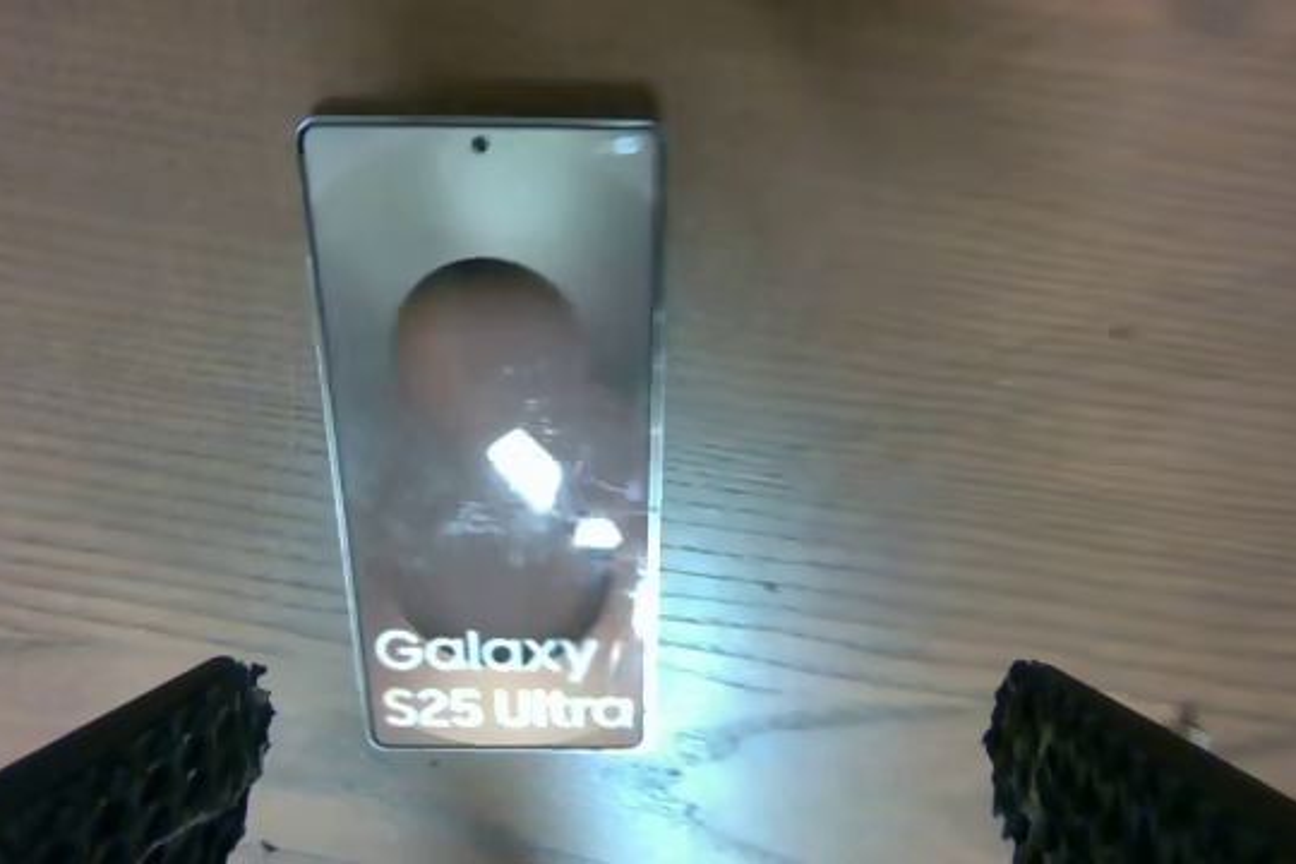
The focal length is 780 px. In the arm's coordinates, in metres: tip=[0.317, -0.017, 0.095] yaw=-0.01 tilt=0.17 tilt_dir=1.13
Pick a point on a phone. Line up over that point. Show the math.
Phone: at (498, 433)
Spot straight below the gripper: (603, 455)
Offset right in the picture ≈ -0.025 m
Offset up in the picture ≈ 0.006 m
Picture right, in the arm's axes = (cos(yaw), sin(yaw)) = (cos(-0.01), sin(-0.01)) = (1.000, -0.010)
Picture up, in the arm's axes = (-sin(yaw), cos(yaw)) = (0.010, 1.000)
Move = offset right × picture right + offset up × picture up = -0.025 × (1.000, -0.010) + 0.006 × (0.010, 1.000) = (-0.025, 0.006) m
Target = tip + move = (0.317, -0.017) + (-0.025, 0.006) = (0.292, -0.011) m
Length of the move = √((-0.025)² + 0.006²) = 0.026 m
Lined up already (within 0.02 m)? 0.026 ≥ 0.02, so no
